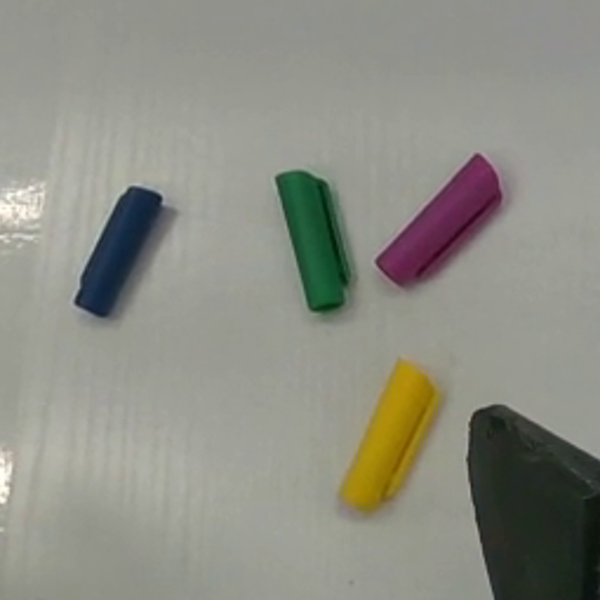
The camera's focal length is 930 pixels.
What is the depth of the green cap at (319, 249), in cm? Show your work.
Actual span: about 4.2 cm
Edge pixels: (299, 170), (335, 309)
Span in pixels = sqrt((335 - 299)^2 + (309 - 170)^2) = 144 px
Distance = focal length * actual span / span in pixels = 930 * 4.2 / 144 = 27.1 cm
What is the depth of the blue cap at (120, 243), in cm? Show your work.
Actual span: about 4.2 cm
Edge pixels: (87, 311), (148, 189)
Span in pixels = sqrt((148 - 87)^2 + (311 - 189)^2) = 136 px
Distance = focal length * actual span / span in pixels = 930 * 4.2 / 136 = 28.7 cm
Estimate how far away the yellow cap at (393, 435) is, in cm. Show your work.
Actual span: about 4.1 cm
Edge pixels: (361, 509), (422, 371)
Span in pixels = sqrt((422 - 361)^2 + (509 - 371)^2) = 151 px
Distance = focal length * actual span / span in pixels = 930 * 4.1 / 151 = 25.3 cm
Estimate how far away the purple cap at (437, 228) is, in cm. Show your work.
Actual span: about 4.1 cm
Edge pixels: (388, 278), (495, 171)
Span in pixels = sqrt((495 - 388)^2 + (278 - 171)^2) = 151 px
Distance = focal length * actual span / span in pixels = 930 * 4.1 / 151 = 25.3 cm
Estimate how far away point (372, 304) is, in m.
0.27
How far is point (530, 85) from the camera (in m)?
0.27
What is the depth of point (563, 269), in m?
0.25
